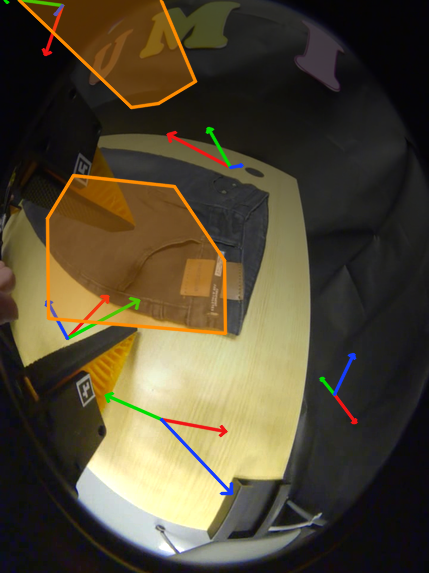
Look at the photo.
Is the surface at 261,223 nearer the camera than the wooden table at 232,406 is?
No
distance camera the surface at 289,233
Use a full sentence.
The surface at 289,233 appears at a camera distance of 294 mm.
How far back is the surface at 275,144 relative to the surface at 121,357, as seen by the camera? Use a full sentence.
The camera's distance to the surface at 275,144 is greater than its distance to the surface at 121,357 by 325 mm.
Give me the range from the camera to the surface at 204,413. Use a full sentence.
As far as I can tell, the surface at 204,413 is 132 mm from the camera.
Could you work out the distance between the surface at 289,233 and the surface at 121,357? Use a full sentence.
The distance from the surface at 289,233 to the surface at 121,357 is 314 mm.
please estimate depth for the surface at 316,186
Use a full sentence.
The surface at 316,186 has a depth from the camera of 462 mm.
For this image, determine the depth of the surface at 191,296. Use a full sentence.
The range from the camera to the surface at 191,296 is 174 mm.
